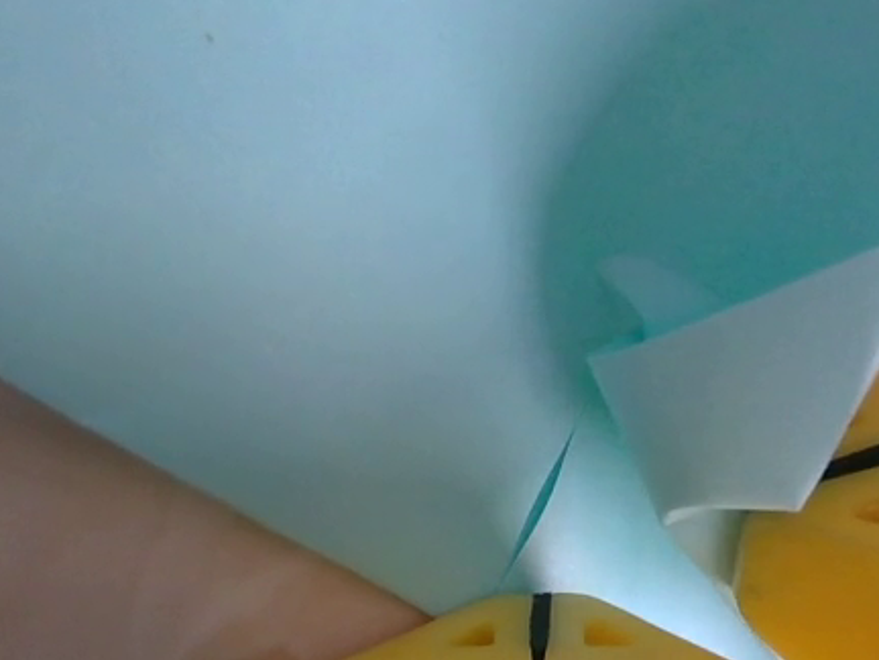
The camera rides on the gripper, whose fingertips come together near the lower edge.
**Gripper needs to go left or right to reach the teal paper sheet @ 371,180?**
I'd say left.

